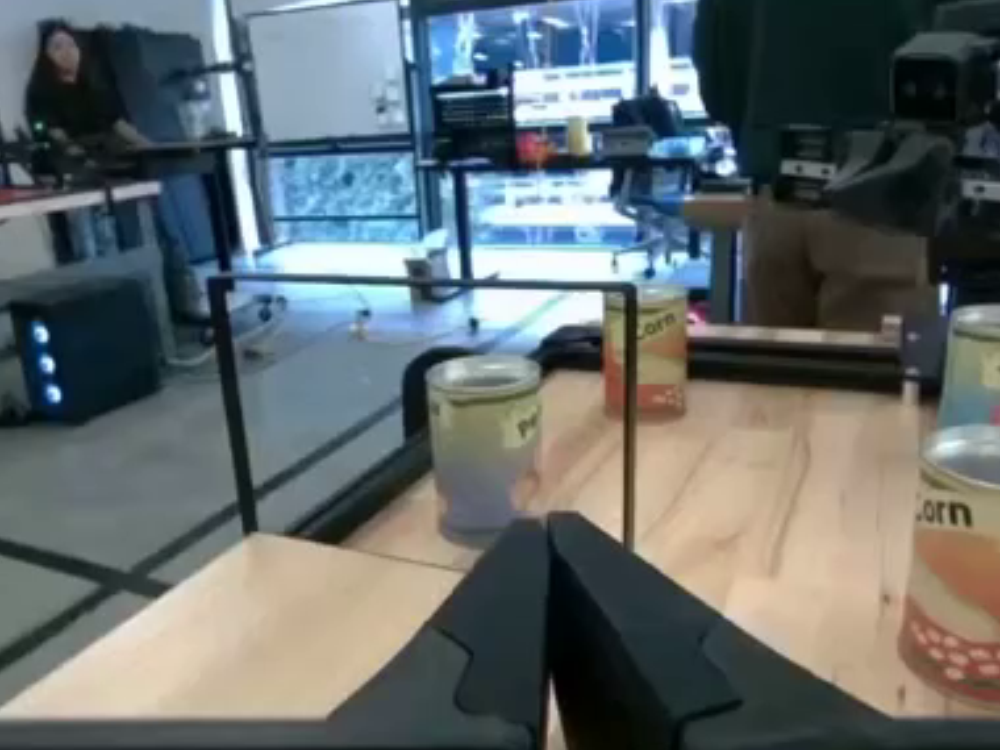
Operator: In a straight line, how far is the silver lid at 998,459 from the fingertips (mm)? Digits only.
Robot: 308
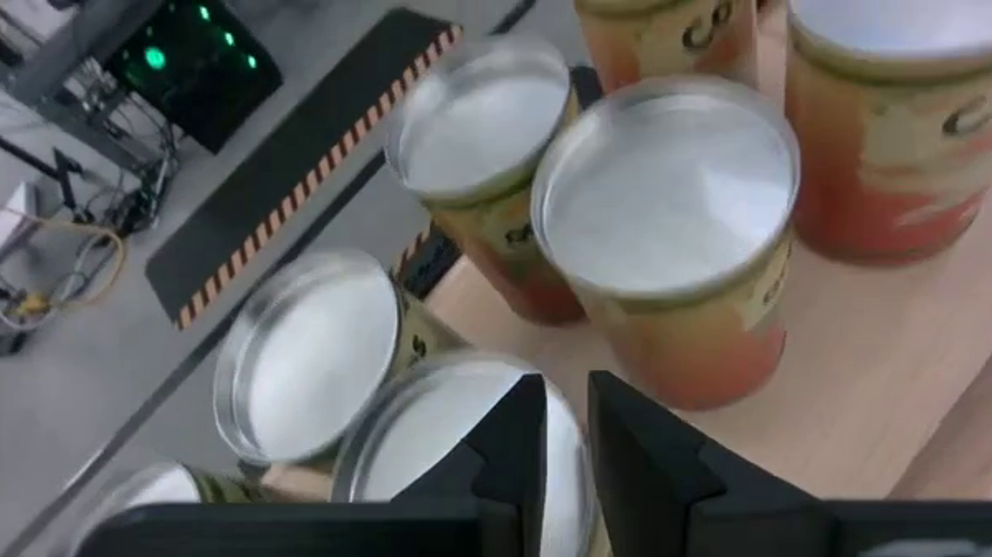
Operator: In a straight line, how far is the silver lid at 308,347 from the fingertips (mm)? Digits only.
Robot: 91
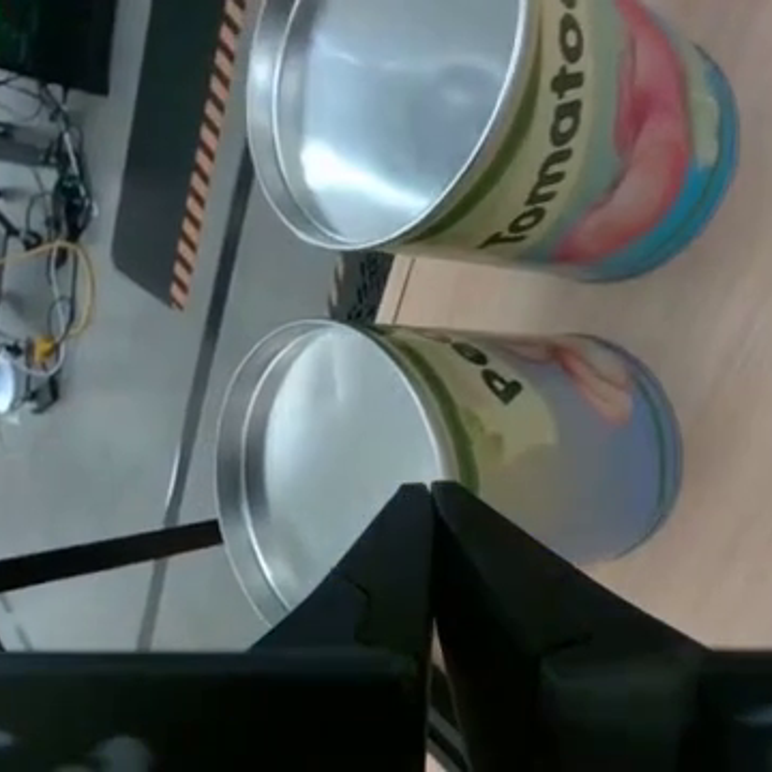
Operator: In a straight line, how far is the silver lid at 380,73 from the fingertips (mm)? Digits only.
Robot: 79
